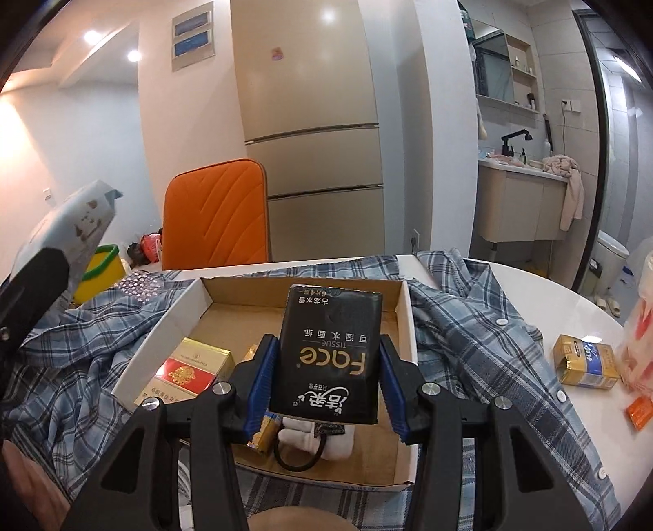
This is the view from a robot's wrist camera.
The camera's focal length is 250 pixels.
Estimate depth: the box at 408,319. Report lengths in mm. Looks like 190 mm.
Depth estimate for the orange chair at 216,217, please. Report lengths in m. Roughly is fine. The camera is 0.46 m from the orange chair at 216,217.
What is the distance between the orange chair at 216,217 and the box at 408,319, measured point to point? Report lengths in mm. 417 mm
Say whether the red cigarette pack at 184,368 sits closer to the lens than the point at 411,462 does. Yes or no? No.
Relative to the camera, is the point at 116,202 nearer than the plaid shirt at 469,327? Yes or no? No.
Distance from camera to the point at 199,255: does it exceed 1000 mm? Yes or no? No.
